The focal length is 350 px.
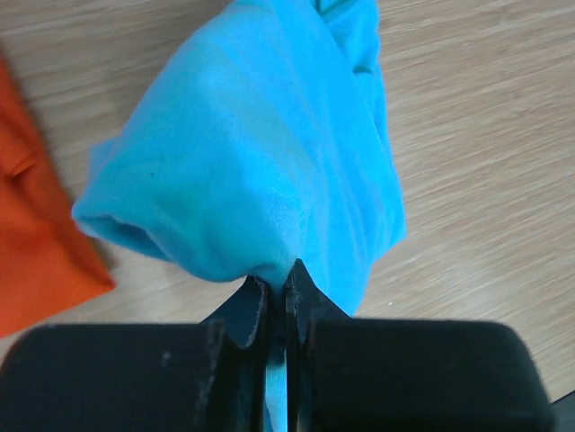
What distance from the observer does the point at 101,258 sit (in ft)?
0.78

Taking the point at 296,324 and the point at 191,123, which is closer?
the point at 296,324

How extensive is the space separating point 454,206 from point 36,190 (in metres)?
0.32

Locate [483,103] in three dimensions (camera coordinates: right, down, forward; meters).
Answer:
(0.164, -0.095, 0.293)

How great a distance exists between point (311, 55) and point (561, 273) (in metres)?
0.40

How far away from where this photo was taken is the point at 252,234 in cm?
13.2

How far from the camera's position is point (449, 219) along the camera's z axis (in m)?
0.33

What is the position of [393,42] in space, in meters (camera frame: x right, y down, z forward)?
(0.075, -0.125, 0.249)

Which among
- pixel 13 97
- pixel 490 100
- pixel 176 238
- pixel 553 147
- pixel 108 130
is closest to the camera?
pixel 176 238

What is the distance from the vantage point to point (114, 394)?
0.03m

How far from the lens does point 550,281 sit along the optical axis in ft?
1.35

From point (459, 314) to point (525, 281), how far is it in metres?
0.09

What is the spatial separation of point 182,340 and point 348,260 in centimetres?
21.9

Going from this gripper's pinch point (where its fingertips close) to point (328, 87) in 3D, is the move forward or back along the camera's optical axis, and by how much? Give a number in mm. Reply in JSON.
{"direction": "forward", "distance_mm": 75}

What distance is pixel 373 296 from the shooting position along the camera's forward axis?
1.074 feet

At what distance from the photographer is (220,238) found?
0.436ft

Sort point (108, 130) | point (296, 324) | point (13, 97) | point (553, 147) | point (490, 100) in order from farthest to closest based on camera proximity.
point (553, 147), point (490, 100), point (108, 130), point (13, 97), point (296, 324)

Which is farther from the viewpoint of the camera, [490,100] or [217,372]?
[490,100]

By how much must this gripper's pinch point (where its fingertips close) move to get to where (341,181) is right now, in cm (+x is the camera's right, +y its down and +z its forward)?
(4.0, -4.3, 9.1)

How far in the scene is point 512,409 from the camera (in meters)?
0.03

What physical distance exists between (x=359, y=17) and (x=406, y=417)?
0.812 feet

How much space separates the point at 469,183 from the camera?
0.32 metres

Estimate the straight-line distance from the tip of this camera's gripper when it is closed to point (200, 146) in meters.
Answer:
0.06

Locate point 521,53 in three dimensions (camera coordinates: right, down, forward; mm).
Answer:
(192, -135, 287)

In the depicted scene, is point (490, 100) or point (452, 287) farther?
point (452, 287)

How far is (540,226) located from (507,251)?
46 mm

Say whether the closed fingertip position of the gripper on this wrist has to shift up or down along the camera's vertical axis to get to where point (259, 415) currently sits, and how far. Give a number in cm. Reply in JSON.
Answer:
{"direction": "down", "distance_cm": 2.2}
